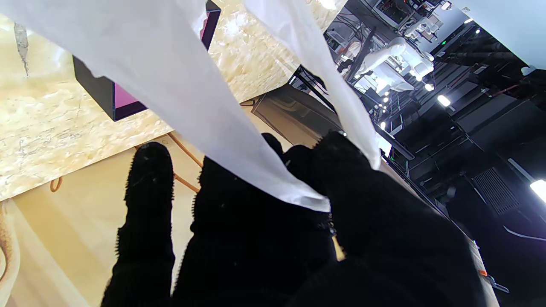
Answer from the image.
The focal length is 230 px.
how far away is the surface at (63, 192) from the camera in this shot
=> Approx. 390 mm.
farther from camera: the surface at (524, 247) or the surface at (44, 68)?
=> The surface at (524, 247).
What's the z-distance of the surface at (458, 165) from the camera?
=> Approx. 3047 mm.
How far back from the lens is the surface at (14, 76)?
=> Approx. 227 mm.
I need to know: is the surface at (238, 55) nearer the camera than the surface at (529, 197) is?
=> Yes.
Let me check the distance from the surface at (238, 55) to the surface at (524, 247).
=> Approx. 3022 mm.
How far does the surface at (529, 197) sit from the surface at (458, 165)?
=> Approx. 902 mm.
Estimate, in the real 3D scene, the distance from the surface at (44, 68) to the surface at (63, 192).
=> Approx. 240 mm.
